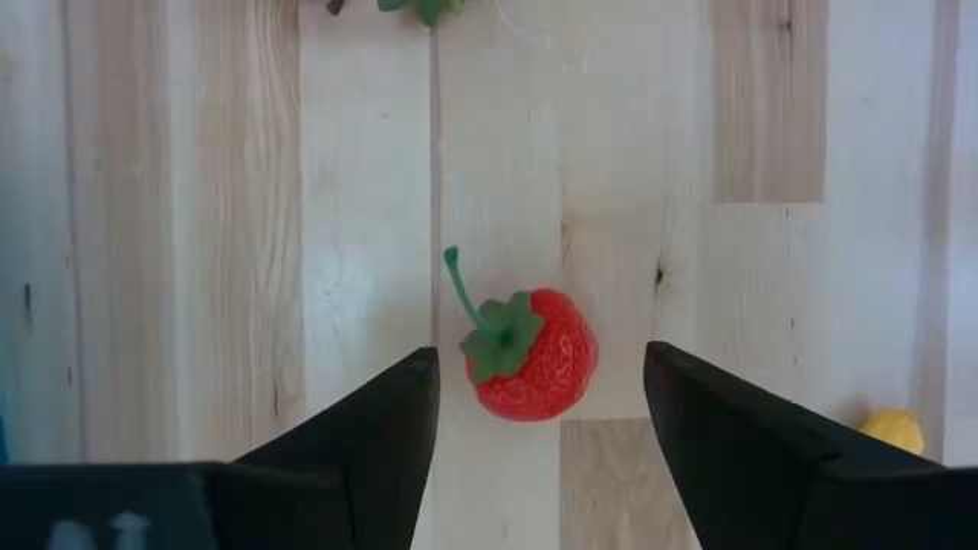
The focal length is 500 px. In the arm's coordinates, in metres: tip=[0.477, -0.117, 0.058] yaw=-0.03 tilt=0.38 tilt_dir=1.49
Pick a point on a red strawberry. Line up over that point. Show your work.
Red strawberry: at (526, 355)
Going straight down, the gripper lands at: (527, 348)
Offset right in the image ≈ 0.000 m
Offset up in the image ≈ -0.002 m
Image right, in the arm's axes = (cos(yaw), sin(yaw)) = (cos(-0.03), sin(-0.03)) = (1.000, -0.030)
Image up, in the arm's axes = (-sin(yaw), cos(yaw)) = (0.030, 1.000)
Move = offset right · image right + offset up · image up = 0.000 · (1.000, -0.030) + (-0.002) · (0.030, 1.000) = (0.000, -0.002) m
Target = tip + move = (0.477, -0.117) + (0.000, -0.002) = (0.477, -0.119) m
Distance to move = √(0.000² + (-0.002)²) = 0.002 m
Lined up before the move (within 0.02 m)? 0.002 < 0.02, so yes
